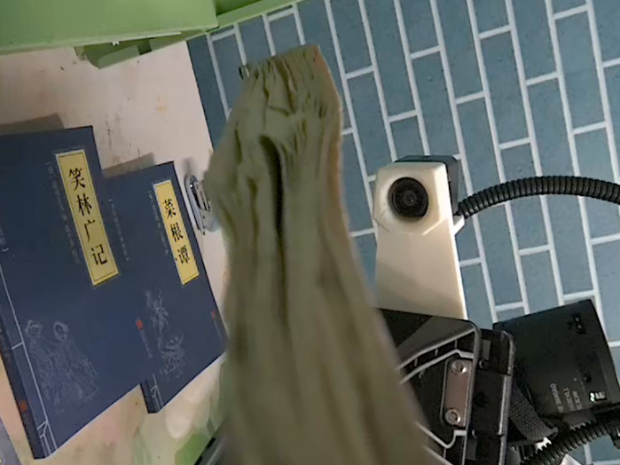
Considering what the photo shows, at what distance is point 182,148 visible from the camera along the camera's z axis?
2.129 feet

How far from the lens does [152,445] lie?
1.603 ft

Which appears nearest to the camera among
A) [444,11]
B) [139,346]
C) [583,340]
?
[583,340]

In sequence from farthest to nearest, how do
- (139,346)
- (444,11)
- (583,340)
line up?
(444,11) → (139,346) → (583,340)

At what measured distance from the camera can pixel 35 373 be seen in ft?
1.19

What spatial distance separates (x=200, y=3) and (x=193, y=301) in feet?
0.85

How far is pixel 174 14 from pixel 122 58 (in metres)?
0.12

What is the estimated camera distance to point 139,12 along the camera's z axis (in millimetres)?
331

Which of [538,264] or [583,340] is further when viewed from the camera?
[538,264]

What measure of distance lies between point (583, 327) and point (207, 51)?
0.60 meters

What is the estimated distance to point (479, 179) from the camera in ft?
2.47

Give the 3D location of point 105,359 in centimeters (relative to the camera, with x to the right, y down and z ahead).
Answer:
(-14.9, 8.7, 42.6)

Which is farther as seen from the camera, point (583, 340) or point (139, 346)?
point (139, 346)

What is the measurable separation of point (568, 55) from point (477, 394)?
555 mm

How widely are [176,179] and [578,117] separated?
47.1cm

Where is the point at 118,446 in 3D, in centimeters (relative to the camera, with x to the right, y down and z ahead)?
(-14.6, 15.1, 44.5)

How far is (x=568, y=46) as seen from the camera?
70.1cm

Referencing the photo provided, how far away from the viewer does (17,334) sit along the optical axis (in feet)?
1.16

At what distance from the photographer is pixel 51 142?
1.341ft

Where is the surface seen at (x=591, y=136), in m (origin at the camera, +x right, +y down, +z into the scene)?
(0.325, -0.103, 0.714)

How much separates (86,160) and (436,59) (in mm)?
457

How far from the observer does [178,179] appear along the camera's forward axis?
585mm
